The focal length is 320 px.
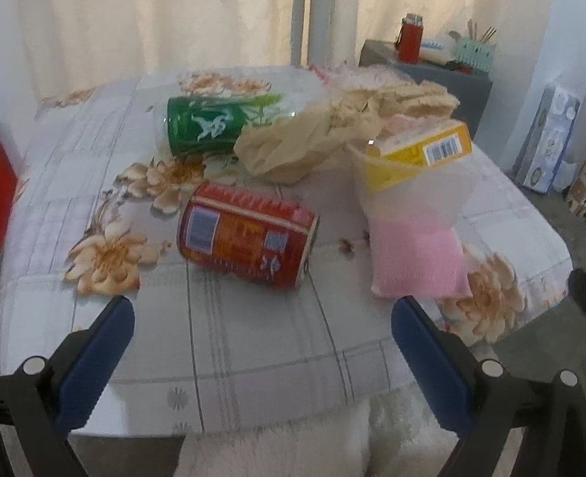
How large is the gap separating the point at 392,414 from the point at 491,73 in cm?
157.4

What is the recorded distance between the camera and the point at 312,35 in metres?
0.998

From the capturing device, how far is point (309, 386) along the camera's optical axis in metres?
0.202

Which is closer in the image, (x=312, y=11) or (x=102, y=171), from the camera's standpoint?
(x=102, y=171)

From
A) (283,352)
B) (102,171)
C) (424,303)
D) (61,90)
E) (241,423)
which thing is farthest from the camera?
(61,90)

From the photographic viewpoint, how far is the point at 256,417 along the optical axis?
0.606 ft

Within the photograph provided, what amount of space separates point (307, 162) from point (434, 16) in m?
1.382

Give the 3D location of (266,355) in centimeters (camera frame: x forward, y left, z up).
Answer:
(21.4, 1.7, -8.3)

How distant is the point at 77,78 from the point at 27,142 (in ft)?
1.009

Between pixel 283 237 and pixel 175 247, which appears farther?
pixel 175 247

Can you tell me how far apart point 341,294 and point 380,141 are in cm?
14.7

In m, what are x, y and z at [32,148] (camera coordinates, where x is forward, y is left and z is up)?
(0.357, 0.400, 0.133)

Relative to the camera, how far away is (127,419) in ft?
0.548

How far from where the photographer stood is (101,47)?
2.689 ft

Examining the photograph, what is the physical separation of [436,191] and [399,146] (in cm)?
5.8

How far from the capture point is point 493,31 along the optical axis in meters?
0.935

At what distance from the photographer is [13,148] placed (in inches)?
30.84

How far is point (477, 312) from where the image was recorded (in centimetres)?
25.0

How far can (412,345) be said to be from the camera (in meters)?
0.096

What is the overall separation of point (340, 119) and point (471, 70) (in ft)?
3.926

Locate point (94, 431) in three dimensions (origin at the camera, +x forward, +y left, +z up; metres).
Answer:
(0.155, 0.128, -0.135)

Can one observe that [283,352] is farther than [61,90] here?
No

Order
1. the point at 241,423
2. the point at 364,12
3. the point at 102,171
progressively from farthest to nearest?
the point at 364,12 → the point at 102,171 → the point at 241,423
